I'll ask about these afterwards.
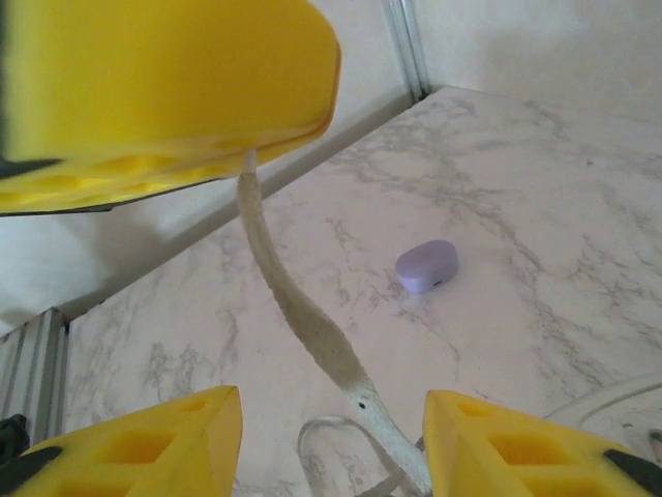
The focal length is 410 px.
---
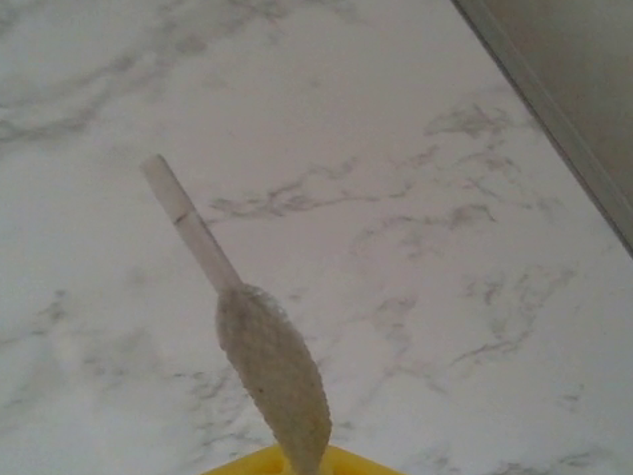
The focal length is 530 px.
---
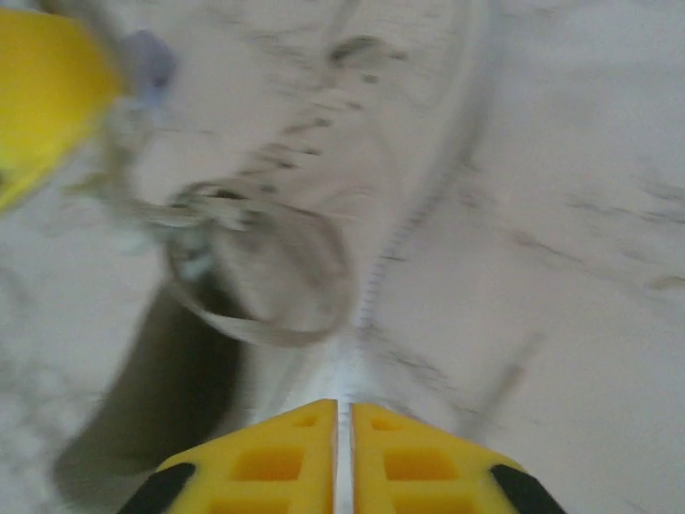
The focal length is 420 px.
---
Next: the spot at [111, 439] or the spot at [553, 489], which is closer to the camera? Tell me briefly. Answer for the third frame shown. the spot at [111, 439]
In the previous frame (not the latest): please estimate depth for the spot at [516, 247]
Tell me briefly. Looks like 0.273 m.
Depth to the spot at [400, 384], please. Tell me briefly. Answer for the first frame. I'd estimate 0.326 m.
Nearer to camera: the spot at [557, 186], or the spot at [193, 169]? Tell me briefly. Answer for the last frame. The spot at [557, 186], it seems.
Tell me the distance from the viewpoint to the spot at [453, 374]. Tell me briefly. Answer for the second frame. Estimated at 0.247 m.
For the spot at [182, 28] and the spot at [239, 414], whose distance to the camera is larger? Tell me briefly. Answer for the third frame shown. The spot at [182, 28] is the more distant one.
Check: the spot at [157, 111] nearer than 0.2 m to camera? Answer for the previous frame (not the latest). no
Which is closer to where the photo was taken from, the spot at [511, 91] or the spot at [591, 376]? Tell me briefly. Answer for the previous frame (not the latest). The spot at [591, 376].
